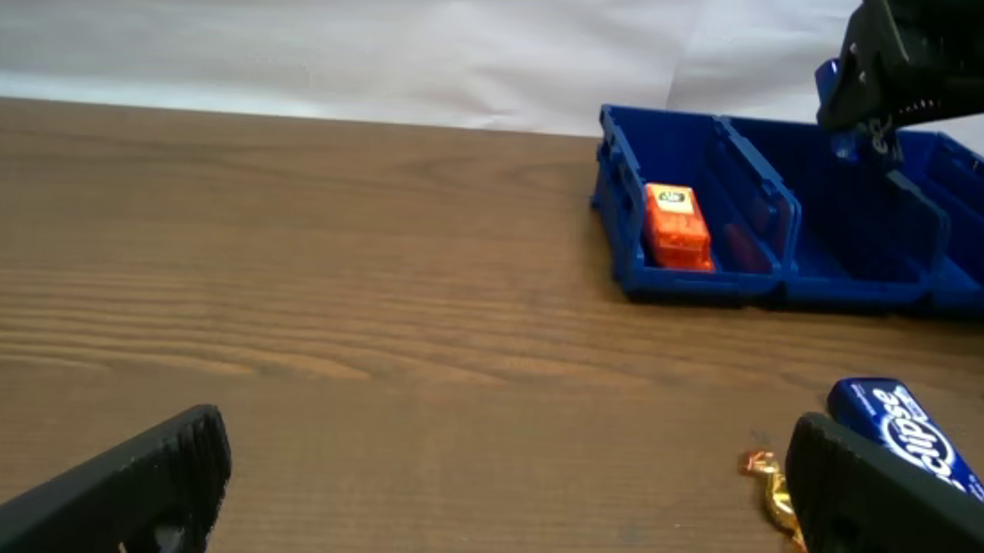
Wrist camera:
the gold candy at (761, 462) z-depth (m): 0.288
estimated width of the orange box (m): 0.040
